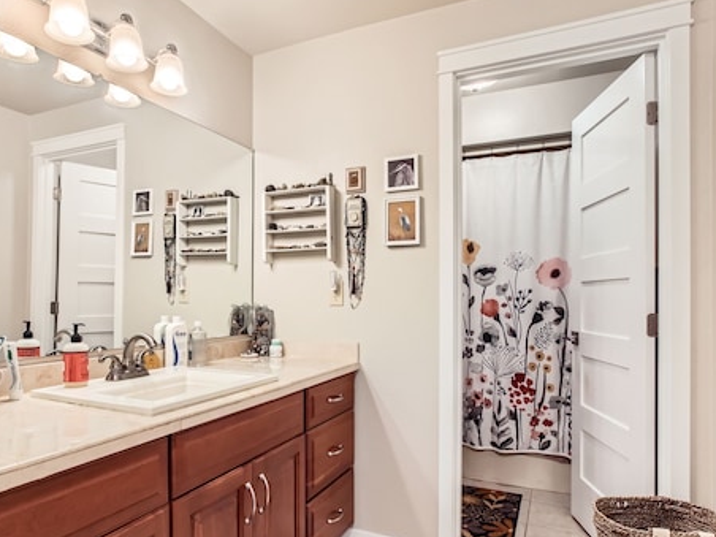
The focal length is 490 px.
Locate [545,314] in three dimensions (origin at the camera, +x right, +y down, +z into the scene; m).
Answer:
(1.15, 0.29, 3.14)

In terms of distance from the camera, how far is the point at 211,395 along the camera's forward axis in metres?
1.41

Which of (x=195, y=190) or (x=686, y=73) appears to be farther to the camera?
(x=195, y=190)

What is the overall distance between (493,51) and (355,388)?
1.61 metres

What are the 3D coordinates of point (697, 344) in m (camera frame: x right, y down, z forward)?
(1.24, 0.28, 1.90)

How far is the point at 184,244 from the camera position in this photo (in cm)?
222

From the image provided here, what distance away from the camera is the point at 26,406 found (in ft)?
4.33

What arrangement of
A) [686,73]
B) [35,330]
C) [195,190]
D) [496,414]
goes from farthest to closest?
1. [496,414]
2. [195,190]
3. [686,73]
4. [35,330]

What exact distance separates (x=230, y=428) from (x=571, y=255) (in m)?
2.41

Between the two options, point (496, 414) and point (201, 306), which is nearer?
point (201, 306)

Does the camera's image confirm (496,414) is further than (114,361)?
Yes

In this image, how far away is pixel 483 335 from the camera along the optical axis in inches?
128

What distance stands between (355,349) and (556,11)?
5.43 feet

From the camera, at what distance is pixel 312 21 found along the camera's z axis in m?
2.38

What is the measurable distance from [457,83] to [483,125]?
1133 mm

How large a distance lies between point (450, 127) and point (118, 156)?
1398mm

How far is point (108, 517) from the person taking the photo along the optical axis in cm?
104

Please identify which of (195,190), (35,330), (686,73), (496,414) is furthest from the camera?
(496,414)

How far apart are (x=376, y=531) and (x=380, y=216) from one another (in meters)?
1.48

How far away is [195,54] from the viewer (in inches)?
89.6

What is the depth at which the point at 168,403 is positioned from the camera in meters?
1.26

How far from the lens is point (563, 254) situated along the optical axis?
3133 millimetres

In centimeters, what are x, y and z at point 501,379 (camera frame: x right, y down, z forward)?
(91, 72, 320)
